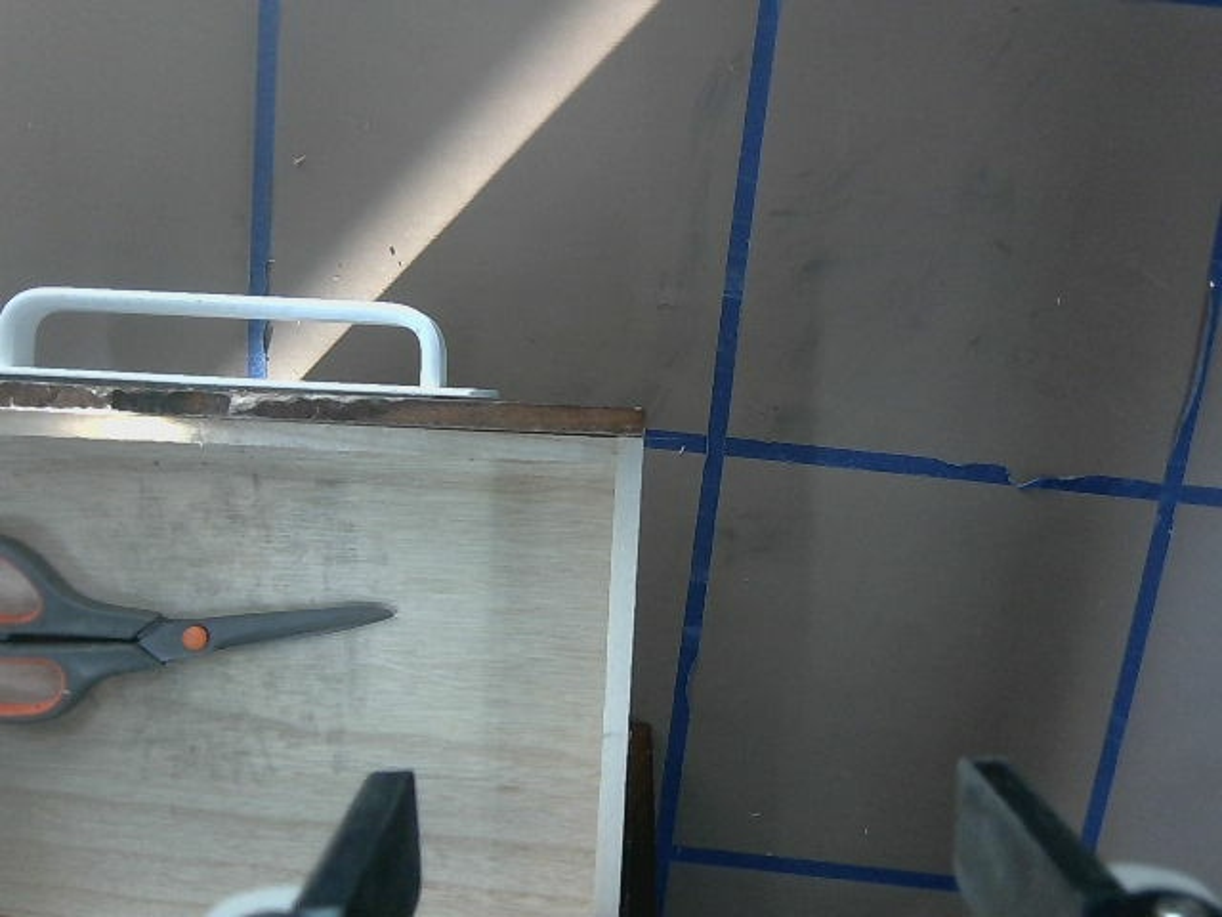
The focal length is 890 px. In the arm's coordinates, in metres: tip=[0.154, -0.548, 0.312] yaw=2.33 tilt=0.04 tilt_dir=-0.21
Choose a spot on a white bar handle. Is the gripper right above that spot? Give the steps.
White bar handle: pixel (27, 306)
Spot straight below the gripper: (660, 498)
Error right in the picture ~ -0.230 m
Error up in the picture ~ 0.099 m
Picture right, in the arm's axes = (cos(yaw), sin(yaw)) = (cos(2.33), sin(2.33)) = (-0.688, 0.725)
Picture up, in the arm's axes = (-sin(yaw), cos(yaw)) = (-0.725, -0.688)
Move = error right * picture right + error up * picture up = -0.230 * (-0.688, 0.725) + 0.099 * (-0.725, -0.688) = (0.086, -0.235) m
Goal = tip + move = (0.154, -0.548) + (0.086, -0.235) = (0.240, -0.783) m
Length of the move = sqrt(0.086**2 + (-0.235)**2) = 0.250 m
Lined up (within 0.02 m)? 0.250 >= 0.02, so no
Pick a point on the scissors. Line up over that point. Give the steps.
Scissors: pixel (65, 640)
Spot straight below the gripper: (660, 498)
Error right in the picture ~ -0.245 m
Error up in the picture ~ -0.034 m
Picture right, in the arm's axes = (cos(yaw), sin(yaw)) = (cos(2.33), sin(2.33)) = (-0.688, 0.725)
Picture up, in the arm's axes = (-sin(yaw), cos(yaw)) = (-0.725, -0.688)
Move = error right * picture right + error up * picture up = -0.245 * (-0.688, 0.725) + (-0.034) * (-0.725, -0.688) = (0.193, -0.154) m
Goal = tip + move = (0.154, -0.548) + (0.193, -0.154) = (0.347, -0.702) m
Length of the move = sqrt(0.193**2 + (-0.154)**2) = 0.247 m
Lined up already (within 0.02 m)? 0.247 >= 0.02, so no
